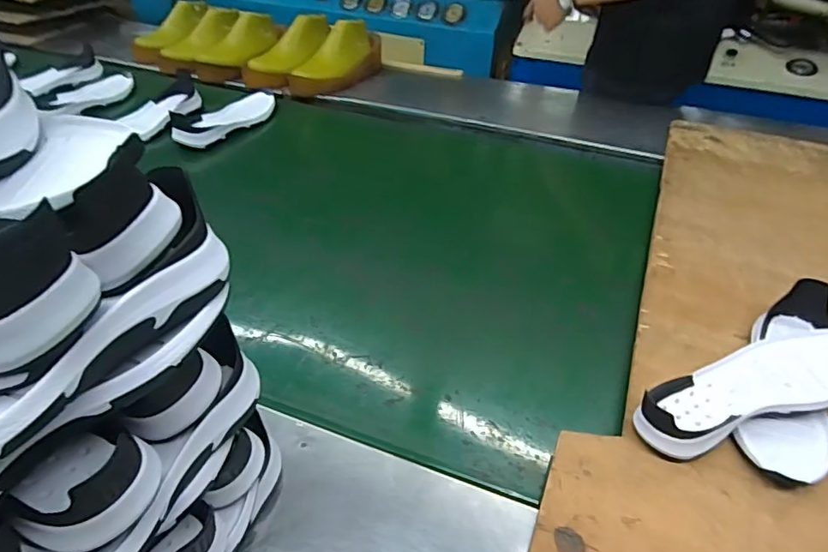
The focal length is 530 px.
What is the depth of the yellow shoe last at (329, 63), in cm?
122.9
